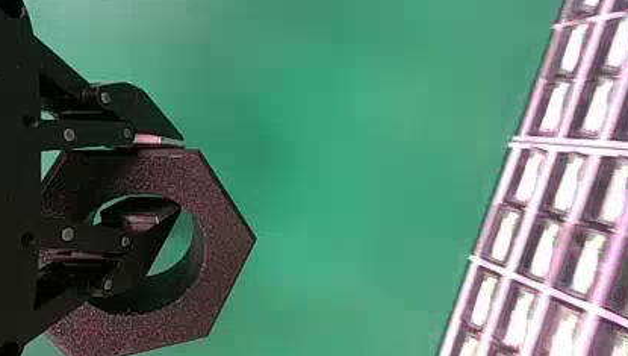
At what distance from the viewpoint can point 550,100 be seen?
412 millimetres

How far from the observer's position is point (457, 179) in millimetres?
394

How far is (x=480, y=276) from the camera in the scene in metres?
0.416

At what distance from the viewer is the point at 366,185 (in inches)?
12.73

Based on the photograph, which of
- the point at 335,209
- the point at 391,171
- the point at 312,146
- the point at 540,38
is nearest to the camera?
the point at 312,146

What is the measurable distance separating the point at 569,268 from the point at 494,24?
28.5cm

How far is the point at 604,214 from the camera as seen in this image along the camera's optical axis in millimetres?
331

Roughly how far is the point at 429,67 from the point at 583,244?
247 millimetres

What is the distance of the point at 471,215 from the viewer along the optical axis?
0.419 meters

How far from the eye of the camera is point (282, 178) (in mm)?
278

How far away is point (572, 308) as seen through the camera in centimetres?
33.1

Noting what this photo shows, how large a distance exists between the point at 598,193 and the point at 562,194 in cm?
3.3

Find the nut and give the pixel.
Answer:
[223, 241]

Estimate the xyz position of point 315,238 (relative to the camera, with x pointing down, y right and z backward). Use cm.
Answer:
(5.6, 0.1, -30.3)

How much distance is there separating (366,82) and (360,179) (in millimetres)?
91

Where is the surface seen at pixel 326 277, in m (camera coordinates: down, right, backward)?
(0.097, 0.012, -0.316)

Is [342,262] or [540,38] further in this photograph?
[540,38]

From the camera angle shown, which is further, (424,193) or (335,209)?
(424,193)
